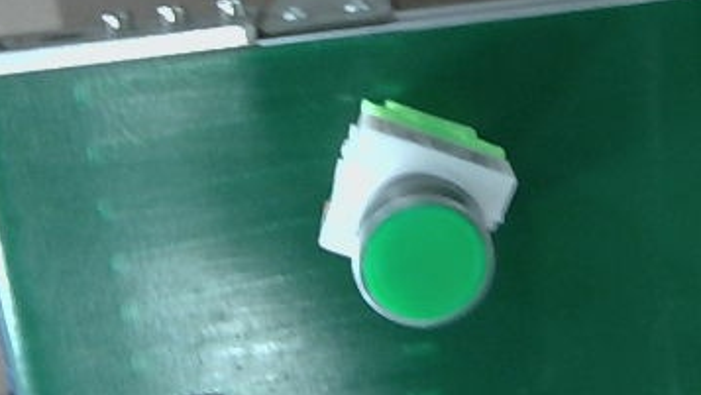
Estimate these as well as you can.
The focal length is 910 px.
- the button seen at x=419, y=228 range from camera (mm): 205
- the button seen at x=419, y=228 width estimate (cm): 3.0
